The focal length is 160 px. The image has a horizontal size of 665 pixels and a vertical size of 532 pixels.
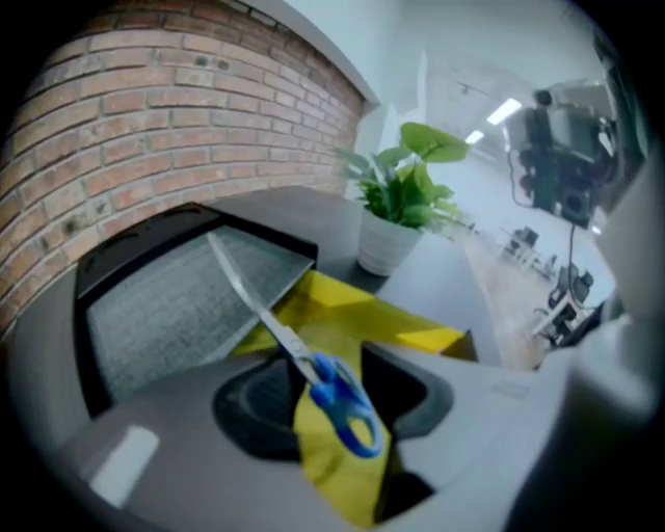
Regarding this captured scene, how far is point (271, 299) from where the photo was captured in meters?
0.108

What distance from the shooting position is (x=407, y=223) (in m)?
0.193

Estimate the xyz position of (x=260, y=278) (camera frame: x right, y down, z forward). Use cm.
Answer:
(-6.1, 1.0, 12.2)

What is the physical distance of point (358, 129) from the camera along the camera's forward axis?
946 mm

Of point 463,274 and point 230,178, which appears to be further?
point 230,178

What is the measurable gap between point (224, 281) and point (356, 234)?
1.013 feet

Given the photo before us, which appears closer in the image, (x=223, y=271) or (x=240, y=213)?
(x=223, y=271)

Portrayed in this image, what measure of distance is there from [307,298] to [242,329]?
0.095m

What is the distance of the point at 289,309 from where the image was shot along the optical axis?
0.164 m

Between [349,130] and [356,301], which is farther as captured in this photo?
[349,130]

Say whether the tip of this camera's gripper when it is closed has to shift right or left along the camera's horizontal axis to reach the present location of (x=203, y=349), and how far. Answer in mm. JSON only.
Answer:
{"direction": "left", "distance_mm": 87}

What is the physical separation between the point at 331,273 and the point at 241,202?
40.0 cm

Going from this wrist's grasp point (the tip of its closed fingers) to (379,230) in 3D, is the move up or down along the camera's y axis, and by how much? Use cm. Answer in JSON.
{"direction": "up", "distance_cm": 10.2}

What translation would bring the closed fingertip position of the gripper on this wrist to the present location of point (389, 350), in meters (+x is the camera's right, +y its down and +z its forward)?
(0.022, -0.008, -0.034)

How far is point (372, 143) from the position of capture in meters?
0.971

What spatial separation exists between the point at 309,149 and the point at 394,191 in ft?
2.372

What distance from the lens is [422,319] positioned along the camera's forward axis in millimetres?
135

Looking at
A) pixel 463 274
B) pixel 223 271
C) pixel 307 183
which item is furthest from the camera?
pixel 307 183

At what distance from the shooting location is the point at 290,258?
149 mm

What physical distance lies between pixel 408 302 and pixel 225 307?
228mm

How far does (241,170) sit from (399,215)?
21.44 inches

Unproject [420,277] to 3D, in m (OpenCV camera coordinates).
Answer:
(0.166, 0.022, 0.280)

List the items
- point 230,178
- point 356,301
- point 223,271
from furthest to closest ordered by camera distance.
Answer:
point 230,178 → point 356,301 → point 223,271

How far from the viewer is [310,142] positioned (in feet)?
2.120

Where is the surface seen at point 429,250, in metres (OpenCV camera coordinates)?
(0.265, -0.044, 0.395)

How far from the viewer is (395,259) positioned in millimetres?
225

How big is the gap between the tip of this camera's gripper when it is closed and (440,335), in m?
0.104
